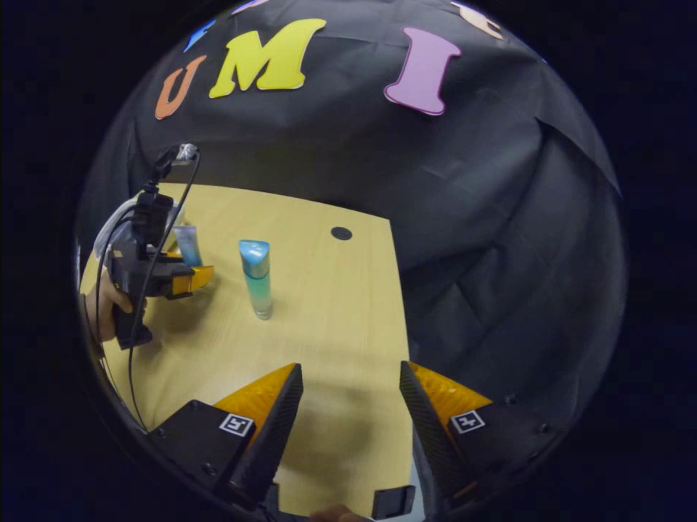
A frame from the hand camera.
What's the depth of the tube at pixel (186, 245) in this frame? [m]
About 0.295 m
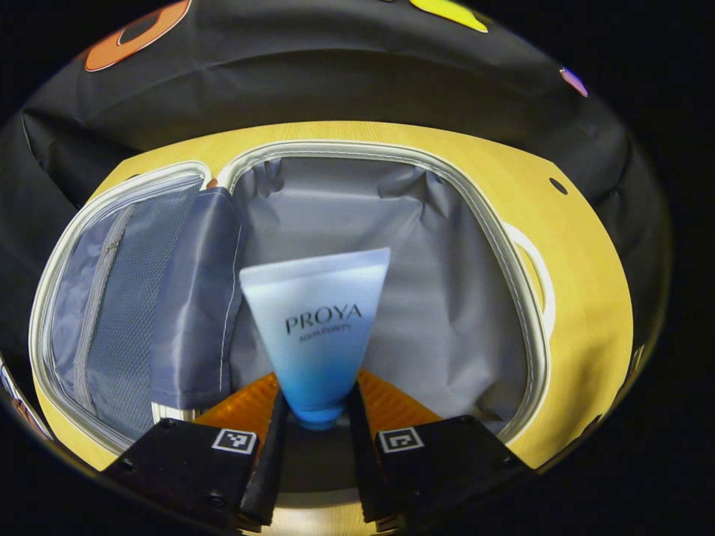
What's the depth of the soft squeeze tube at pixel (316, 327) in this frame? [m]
About 0.070 m
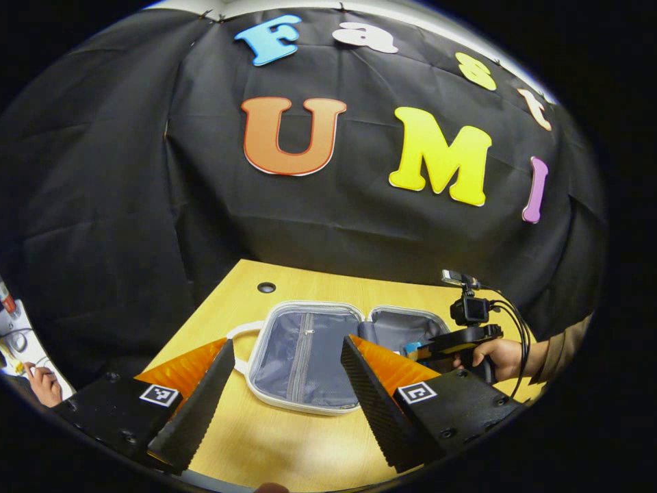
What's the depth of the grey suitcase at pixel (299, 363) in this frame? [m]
About 0.304 m
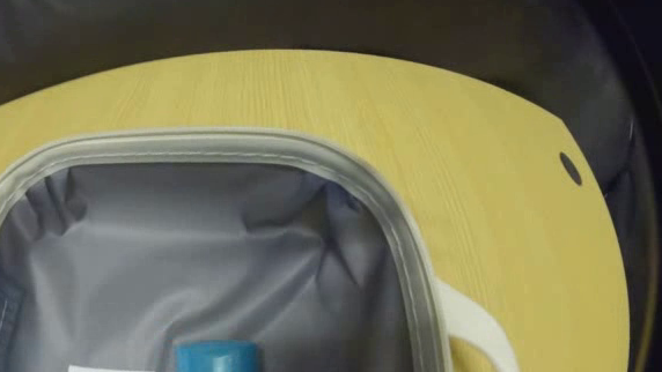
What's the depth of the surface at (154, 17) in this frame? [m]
About 0.388 m
